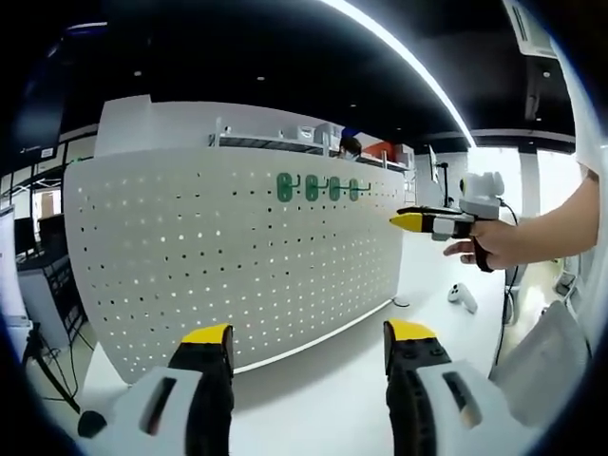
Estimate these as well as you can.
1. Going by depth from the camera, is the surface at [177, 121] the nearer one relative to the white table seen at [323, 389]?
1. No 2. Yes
1
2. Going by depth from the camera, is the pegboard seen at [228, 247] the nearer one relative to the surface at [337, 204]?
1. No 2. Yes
2
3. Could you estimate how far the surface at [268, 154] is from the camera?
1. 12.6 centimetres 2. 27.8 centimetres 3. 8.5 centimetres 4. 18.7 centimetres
2
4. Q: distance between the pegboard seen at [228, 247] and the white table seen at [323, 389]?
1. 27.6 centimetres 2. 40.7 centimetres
1
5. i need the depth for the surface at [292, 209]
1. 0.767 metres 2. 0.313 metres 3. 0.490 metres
2
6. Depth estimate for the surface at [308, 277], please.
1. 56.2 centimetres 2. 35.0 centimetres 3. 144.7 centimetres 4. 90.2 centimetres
2
